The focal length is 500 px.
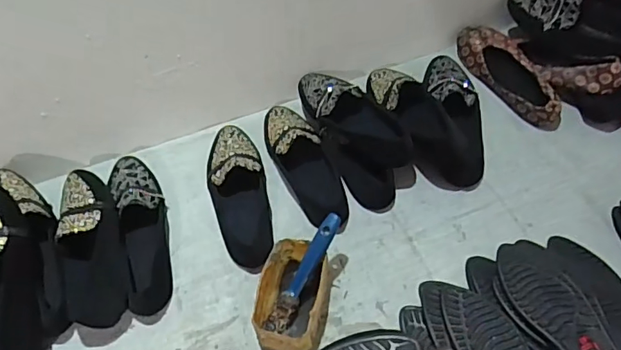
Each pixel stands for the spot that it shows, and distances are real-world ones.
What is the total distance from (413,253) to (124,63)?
0.471 meters

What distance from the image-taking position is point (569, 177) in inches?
28.30

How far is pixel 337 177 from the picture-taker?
73.8 centimetres

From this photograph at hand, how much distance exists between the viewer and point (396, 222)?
0.700 meters

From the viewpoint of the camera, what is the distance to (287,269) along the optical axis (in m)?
0.659

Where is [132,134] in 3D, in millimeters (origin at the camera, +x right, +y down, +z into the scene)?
(-277, -63, 775)

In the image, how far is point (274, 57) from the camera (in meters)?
0.777

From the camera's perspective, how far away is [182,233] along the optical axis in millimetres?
708

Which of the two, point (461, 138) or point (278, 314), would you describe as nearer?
point (278, 314)

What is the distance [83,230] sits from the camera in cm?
64.4

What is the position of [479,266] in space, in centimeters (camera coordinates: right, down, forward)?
(21.9, 11.7, 64.3)

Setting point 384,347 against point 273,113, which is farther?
point 273,113

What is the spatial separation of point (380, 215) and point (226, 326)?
257 mm

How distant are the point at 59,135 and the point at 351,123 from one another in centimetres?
43.3

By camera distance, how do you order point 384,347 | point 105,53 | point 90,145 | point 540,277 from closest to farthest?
point 384,347 < point 540,277 < point 105,53 < point 90,145

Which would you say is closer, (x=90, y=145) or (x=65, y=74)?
(x=65, y=74)

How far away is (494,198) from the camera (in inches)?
28.09

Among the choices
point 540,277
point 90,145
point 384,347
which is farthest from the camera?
point 90,145

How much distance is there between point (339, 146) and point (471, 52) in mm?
293

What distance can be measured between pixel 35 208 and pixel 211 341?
0.969ft

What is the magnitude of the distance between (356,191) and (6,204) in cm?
46.1

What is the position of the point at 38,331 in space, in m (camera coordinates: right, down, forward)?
(-0.321, 0.185, 0.589)

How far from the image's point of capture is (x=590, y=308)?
0.565 meters
